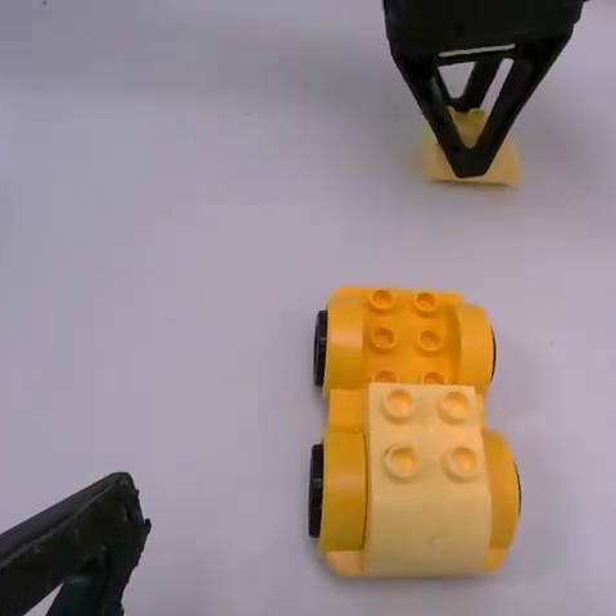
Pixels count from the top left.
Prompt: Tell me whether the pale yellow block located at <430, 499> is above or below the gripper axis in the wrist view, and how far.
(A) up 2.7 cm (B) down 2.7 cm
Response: (B) down 2.7 cm

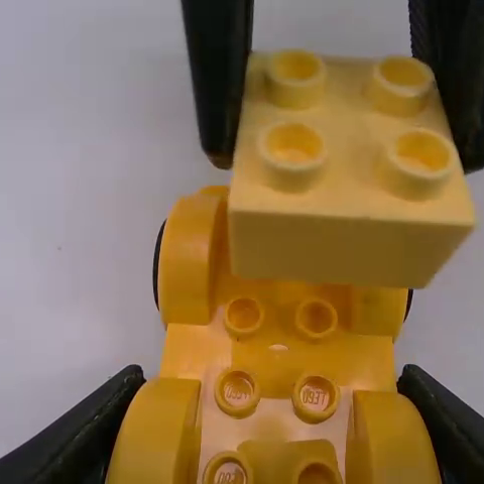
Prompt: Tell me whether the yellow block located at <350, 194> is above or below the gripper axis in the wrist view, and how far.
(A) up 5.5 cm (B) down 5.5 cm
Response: (A) up 5.5 cm

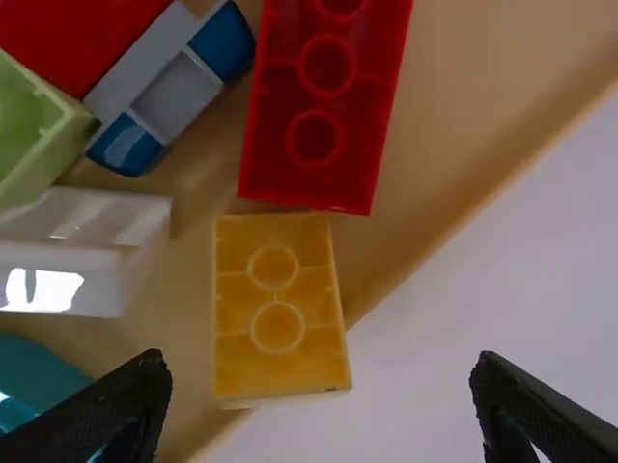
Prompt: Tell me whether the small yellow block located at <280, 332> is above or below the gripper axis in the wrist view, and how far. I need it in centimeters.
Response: Up 1.2 cm

